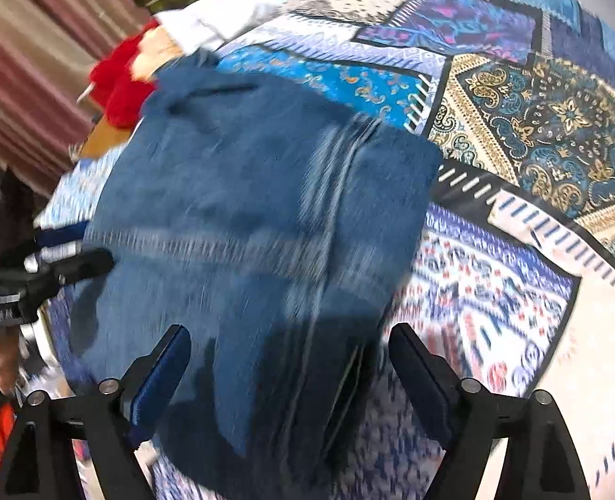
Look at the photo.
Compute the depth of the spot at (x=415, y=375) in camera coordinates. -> It's roughly 91 mm from the lens.
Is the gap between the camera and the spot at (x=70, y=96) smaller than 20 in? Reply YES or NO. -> NO
